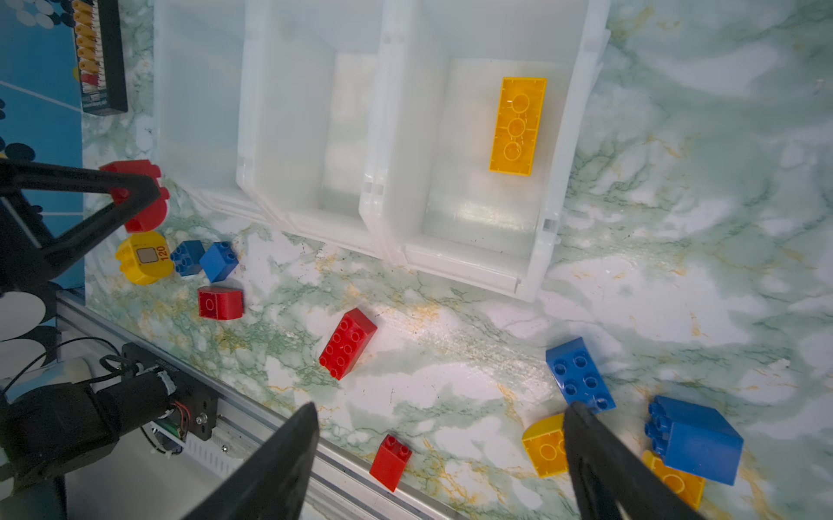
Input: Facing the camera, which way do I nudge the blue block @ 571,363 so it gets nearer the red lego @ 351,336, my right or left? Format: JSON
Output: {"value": "right"}
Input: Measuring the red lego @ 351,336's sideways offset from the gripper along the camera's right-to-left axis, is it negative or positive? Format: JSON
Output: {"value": "positive"}
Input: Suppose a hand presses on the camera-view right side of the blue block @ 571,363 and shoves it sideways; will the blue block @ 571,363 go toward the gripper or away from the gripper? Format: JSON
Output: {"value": "toward the gripper"}
